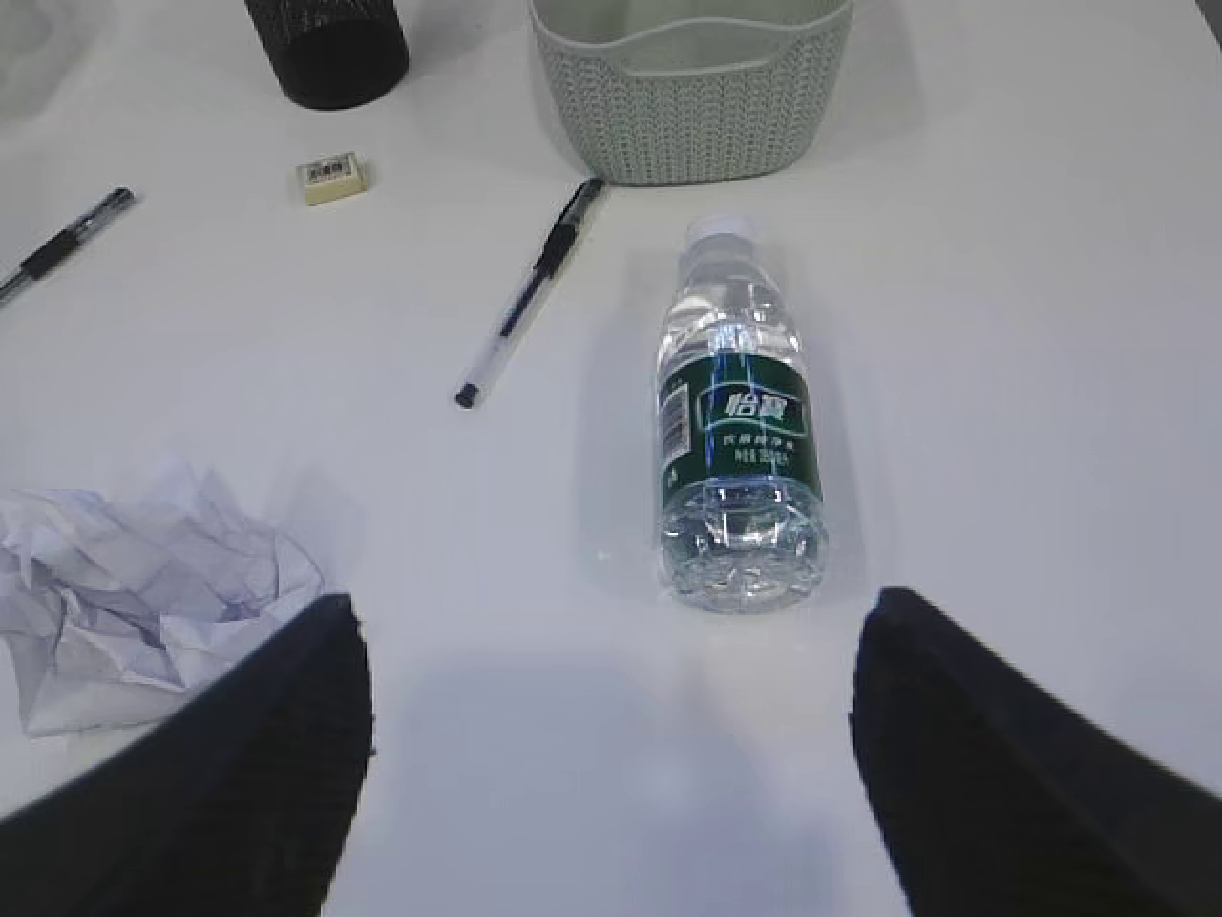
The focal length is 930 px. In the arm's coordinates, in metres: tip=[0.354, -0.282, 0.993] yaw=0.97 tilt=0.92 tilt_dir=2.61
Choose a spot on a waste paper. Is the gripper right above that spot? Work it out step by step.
Waste paper: at (144, 593)
Spot straight below the gripper: (654, 810)
Gap right in the image ≈ -0.173 m
Gap up in the image ≈ 0.070 m
Image right, in the arm's axes = (cos(yaw), sin(yaw)) = (cos(0.97), sin(0.97)) = (0.565, 0.825)
Image up, in the arm's axes = (-sin(yaw), cos(yaw)) = (-0.825, 0.565)
Move = gap right × image right + gap up × image up = -0.173 × (0.565, 0.825) + 0.070 × (-0.825, 0.565) = (-0.155, -0.103) m
Goal = tip + move = (0.354, -0.282) + (-0.155, -0.103) = (0.199, -0.385) m
Distance to move = √((-0.155)² + (-0.103)²) = 0.186 m
Lined up (within 0.02 m)? 0.186 ≥ 0.02, so no
